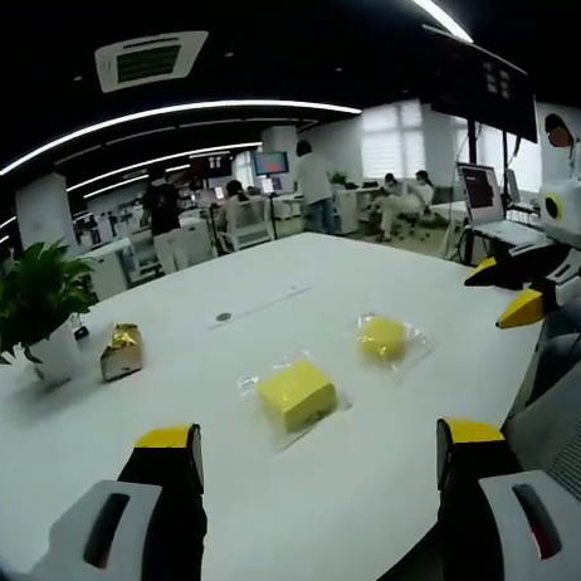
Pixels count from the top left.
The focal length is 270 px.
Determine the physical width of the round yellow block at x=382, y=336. 3.0 inches
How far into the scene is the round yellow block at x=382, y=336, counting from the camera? 17.2 inches
